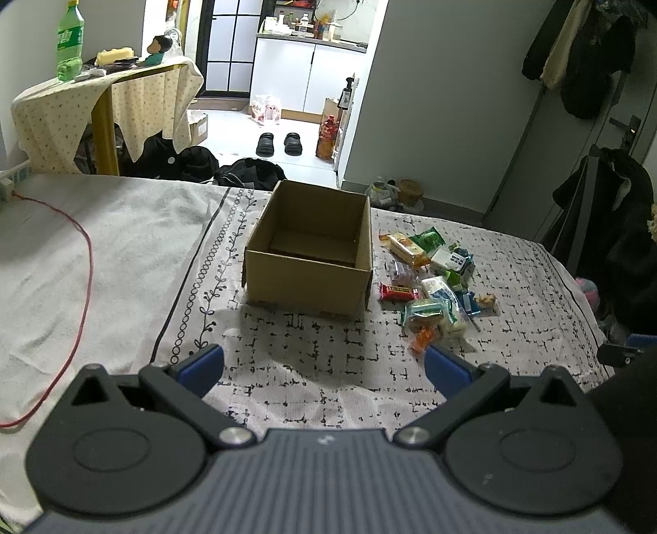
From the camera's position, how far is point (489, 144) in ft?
4.533

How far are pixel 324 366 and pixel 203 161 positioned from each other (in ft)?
4.514

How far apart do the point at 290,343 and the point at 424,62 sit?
1391 mm

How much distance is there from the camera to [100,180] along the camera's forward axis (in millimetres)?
570

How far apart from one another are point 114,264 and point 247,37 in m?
2.949

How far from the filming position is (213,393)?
30.6 cm

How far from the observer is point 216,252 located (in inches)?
18.62

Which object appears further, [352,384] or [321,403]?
[352,384]

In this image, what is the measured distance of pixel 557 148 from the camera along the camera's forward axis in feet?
3.499

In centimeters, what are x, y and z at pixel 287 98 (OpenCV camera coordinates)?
(-32.8, -150.9, 231.0)

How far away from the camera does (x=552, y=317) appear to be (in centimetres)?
49.5

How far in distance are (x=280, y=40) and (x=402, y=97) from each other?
1451 millimetres

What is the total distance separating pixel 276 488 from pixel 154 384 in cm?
5.2

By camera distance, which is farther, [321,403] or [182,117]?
[182,117]

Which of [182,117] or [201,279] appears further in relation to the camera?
[182,117]

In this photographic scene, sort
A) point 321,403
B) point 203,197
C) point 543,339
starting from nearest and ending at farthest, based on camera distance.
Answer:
point 321,403
point 543,339
point 203,197

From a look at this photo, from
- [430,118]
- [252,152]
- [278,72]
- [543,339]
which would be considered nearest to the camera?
[543,339]

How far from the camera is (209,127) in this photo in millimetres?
2084

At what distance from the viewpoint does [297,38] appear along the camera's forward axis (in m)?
1.915

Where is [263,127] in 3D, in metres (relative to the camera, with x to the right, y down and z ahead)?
(-0.492, -1.155, 2.188)

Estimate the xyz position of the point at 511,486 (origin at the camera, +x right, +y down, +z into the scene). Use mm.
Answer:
(34, 39, 37)

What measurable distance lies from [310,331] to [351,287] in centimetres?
9.0

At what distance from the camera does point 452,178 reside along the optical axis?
5.075 ft
